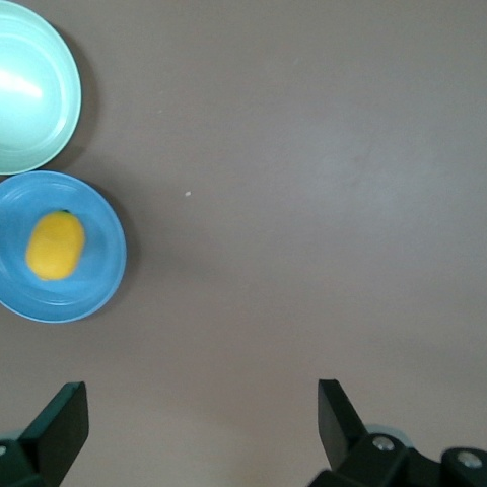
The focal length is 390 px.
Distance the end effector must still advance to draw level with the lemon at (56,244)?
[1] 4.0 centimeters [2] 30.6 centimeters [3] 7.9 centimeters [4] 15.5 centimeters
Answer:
2
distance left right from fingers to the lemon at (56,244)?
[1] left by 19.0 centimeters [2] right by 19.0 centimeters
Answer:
1
